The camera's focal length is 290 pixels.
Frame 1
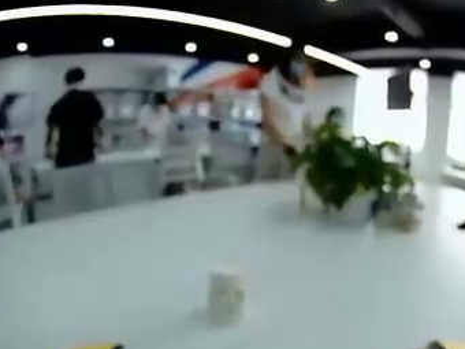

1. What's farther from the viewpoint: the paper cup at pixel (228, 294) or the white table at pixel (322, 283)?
white table
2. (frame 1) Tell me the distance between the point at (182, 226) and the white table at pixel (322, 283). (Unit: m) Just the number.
0.461
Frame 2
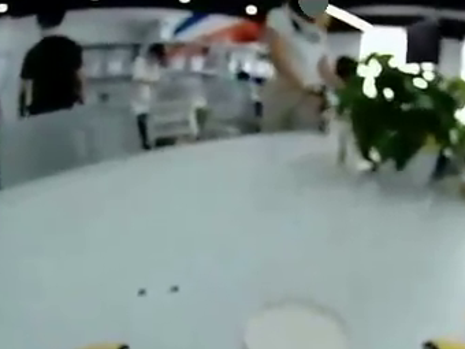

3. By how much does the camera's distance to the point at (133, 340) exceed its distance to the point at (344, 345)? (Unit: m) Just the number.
0.096
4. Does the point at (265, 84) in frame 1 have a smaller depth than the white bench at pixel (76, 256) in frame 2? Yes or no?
no
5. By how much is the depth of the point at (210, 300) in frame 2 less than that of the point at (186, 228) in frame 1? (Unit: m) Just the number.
0.569
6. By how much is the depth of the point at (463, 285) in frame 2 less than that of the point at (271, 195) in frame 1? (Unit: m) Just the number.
0.986
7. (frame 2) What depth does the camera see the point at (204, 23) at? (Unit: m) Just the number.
4.947
